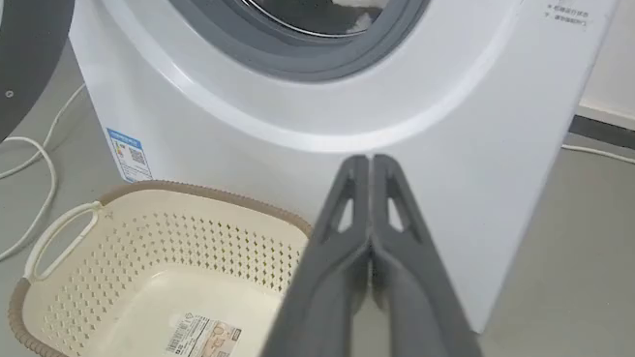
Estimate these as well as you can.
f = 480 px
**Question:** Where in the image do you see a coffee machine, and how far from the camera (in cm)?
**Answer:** not found

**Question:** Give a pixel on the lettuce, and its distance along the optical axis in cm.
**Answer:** no lettuce in this image

**Question:** Give the depth of the point at <347, 138> relative to the camera.
**Answer:** 51.3 centimeters

**Question:** The machine at <361, 78> or the point at <623, 64>: which one is nearer the camera?
**Answer:** the machine at <361, 78>

